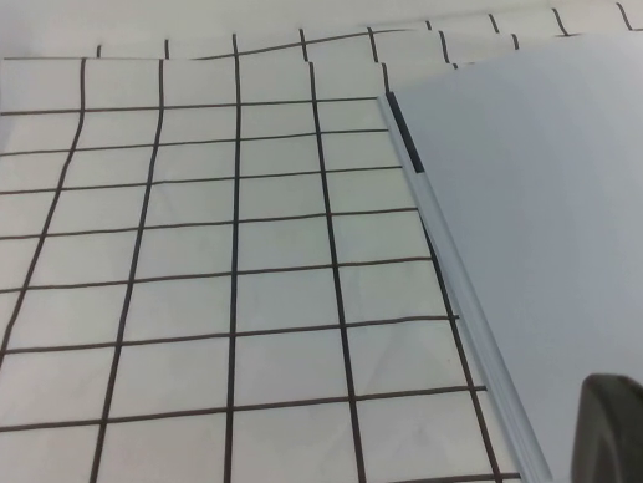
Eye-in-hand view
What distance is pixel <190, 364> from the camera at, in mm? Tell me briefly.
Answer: The range from the camera to pixel <190, 364> is 315 mm.
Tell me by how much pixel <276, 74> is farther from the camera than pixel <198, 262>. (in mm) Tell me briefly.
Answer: Depth-wise, pixel <276, 74> exceeds pixel <198, 262> by 134 mm.
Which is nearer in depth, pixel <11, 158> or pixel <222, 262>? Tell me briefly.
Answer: Comparing pixel <11, 158> with pixel <222, 262>, the nearer to the camera is pixel <222, 262>.
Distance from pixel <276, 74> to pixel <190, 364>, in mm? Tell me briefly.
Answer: The distance from pixel <190, 364> to pixel <276, 74> is 244 mm.
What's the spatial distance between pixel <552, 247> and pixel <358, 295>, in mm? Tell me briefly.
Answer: The Euclidean distance from pixel <552, 247> to pixel <358, 295> measures 99 mm.
